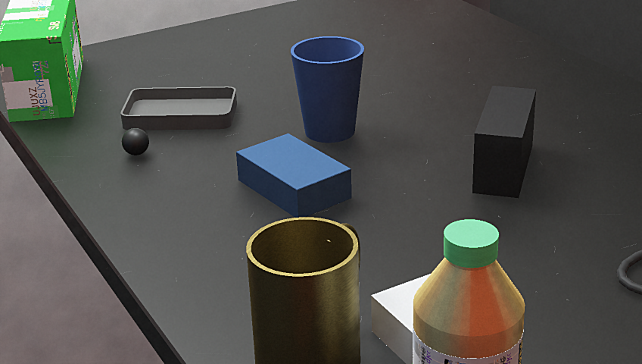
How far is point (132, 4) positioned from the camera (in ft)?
4.96

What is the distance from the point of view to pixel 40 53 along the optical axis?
3.539ft

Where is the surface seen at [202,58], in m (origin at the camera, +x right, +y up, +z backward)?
(-0.137, 0.143, -1.247)

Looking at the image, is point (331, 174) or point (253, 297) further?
point (331, 174)

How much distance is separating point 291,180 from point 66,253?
800mm

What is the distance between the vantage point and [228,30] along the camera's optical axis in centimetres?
132.6

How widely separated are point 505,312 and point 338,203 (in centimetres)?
35.7

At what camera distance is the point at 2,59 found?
1077mm

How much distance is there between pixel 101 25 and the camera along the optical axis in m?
1.50

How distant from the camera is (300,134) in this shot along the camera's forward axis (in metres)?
1.06

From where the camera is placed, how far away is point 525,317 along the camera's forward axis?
30.75 inches

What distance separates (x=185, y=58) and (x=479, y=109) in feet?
1.18

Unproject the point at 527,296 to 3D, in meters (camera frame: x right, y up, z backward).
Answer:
(0.154, -0.085, -0.805)

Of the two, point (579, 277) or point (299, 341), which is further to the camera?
point (579, 277)

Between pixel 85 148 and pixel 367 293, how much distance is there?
374mm

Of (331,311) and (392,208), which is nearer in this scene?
(331,311)

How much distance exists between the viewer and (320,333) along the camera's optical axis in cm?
68.8
